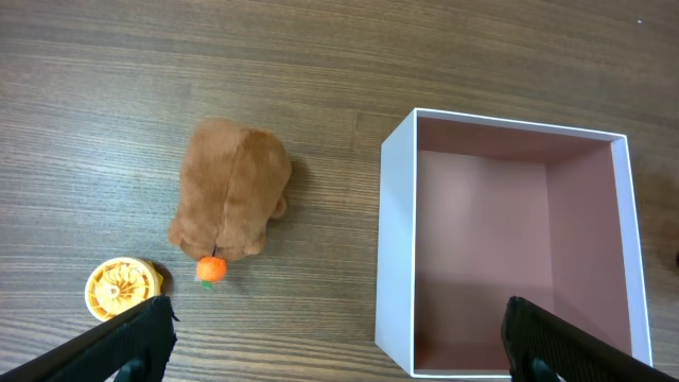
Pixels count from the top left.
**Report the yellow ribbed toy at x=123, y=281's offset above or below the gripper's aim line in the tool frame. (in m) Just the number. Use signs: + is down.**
0.106

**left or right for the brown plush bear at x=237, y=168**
left

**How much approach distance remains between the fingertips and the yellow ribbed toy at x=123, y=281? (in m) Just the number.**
0.135

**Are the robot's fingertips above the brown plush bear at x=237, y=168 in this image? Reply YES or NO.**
NO

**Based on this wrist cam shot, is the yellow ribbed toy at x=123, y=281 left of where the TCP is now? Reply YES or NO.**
YES

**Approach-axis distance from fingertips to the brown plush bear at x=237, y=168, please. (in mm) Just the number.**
146

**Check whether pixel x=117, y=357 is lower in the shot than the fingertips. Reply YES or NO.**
YES

